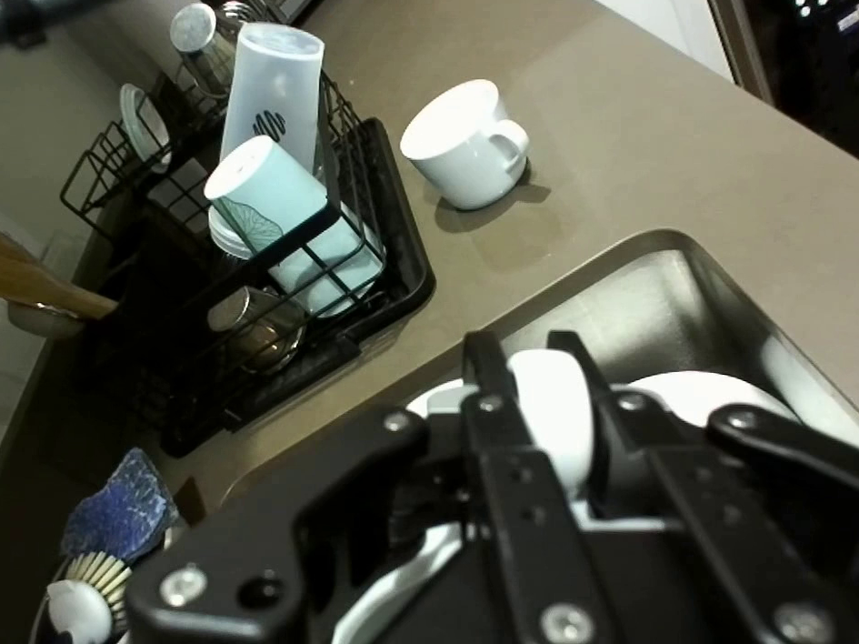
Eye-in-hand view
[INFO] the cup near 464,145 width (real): 10.0cm.
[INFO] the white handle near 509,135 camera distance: 50.6cm.
